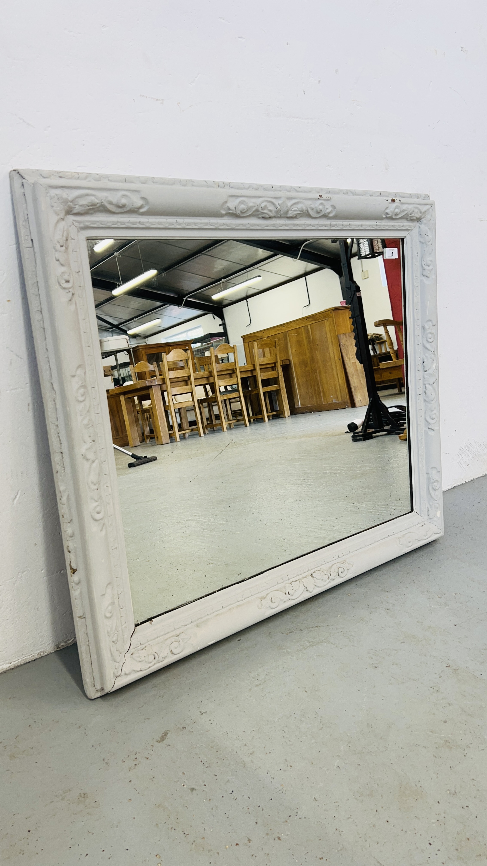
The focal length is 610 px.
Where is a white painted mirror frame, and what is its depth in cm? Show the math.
Location: (89, 421)
Opposite edges: (176, 659), (210, 183)
Apparent span = sqrt((210 - 176)^2 + (659 - 183)^2) = 477 px
Actual span: about 73.2 cm
Depth = focal length * actual span / apparent span = 610 * 73.2 / 477 = 93.6 cm
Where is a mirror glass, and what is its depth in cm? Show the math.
Location: (249, 401)
Opposite edges: (207, 593), (282, 240)
Apparent span = sqrt((282 - 207)^2 + (593 - 240)^2) = 361 px
Actual span: about 68.4 cm
Depth = focal length * actual span / apparent span = 610 * 68.4 / 361 = 115.6 cm
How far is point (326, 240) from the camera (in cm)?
118.2
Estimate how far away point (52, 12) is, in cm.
97.4
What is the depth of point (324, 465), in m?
1.221
